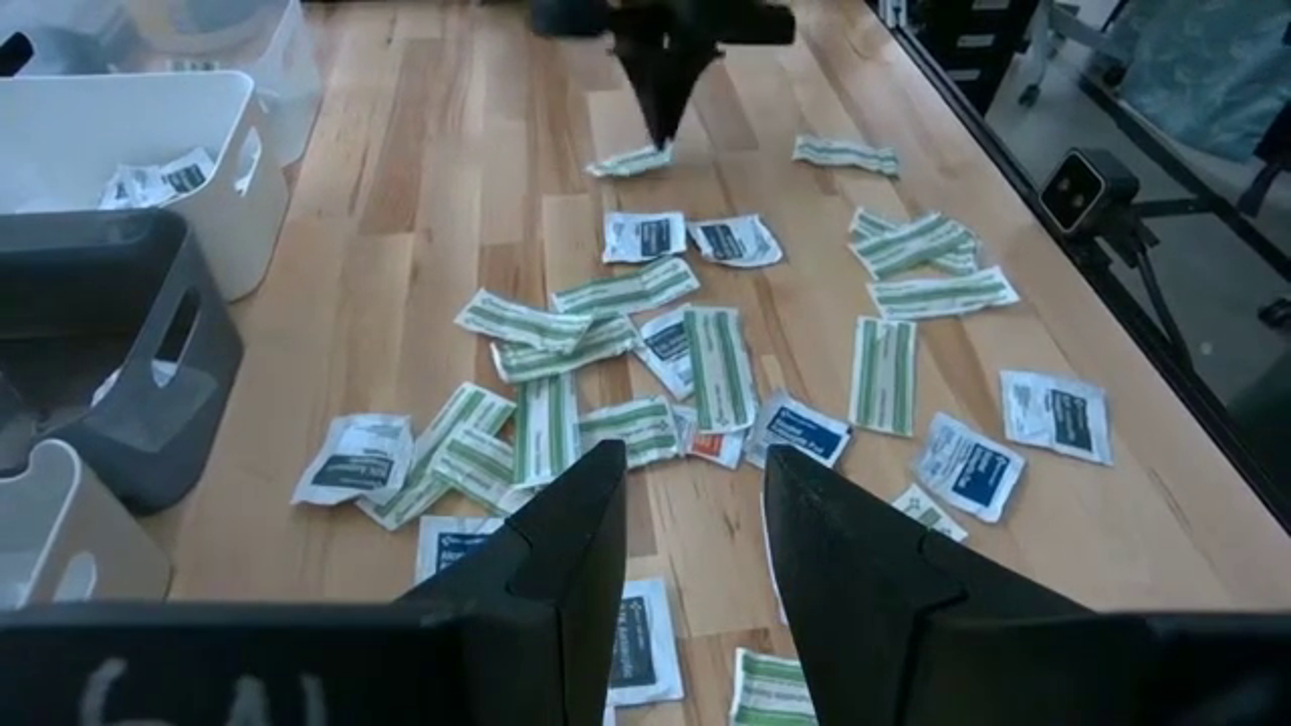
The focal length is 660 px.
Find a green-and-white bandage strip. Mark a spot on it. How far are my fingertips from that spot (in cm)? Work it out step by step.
Where the fingertips would meet: pixel (710, 482), depth ≈ 11.0 cm
Green-and-white bandage strip: pixel (630, 293), depth ≈ 41.2 cm
Forward = object depth − fingertip depth = 41.2 − 11.0 = 30.2 cm
Right of the fingertips ≈ -2.2 cm
Down from the fingertips ≈ -6.6 cm
Straight-line distance = √(forward² + right² + down²) = √(30.2² + (-2.2)² + (-6.6)²) = 31.0 cm
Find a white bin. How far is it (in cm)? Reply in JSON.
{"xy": [87, 122], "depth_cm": 42.2}
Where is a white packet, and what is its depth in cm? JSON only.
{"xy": [965, 466], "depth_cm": 34.1}
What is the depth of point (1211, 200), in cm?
201.1
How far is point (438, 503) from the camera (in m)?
0.319
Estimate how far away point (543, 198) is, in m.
0.472
